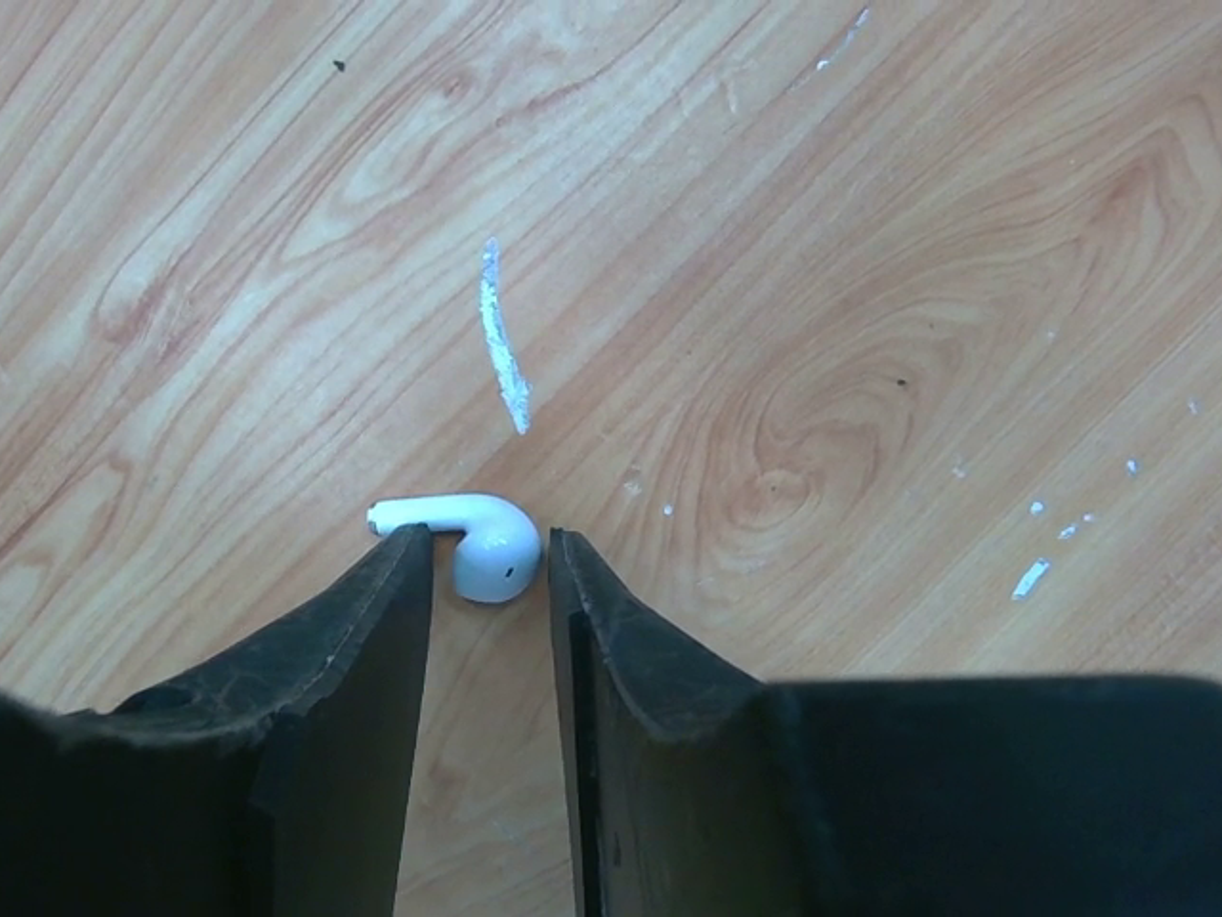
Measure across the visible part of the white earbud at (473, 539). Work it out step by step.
Physical size ~ 2.6 cm
Opposite edges: (416, 497), (531, 582)
Size in pixels = sqrt((531 - 416)**2 + (582 - 497)**2) = 143 px
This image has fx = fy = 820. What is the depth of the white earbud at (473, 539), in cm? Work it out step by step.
Distance = focal length * physical size / size in pixels = 820 * 2.6 / 143 = 14.9 cm
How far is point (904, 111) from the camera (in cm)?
14.2
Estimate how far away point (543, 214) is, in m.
0.145
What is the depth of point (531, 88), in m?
0.143
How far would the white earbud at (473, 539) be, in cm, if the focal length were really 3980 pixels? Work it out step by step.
Distance = focal length * physical size / size in pixels = 3980 * 2.6 / 143 = 72.4 cm
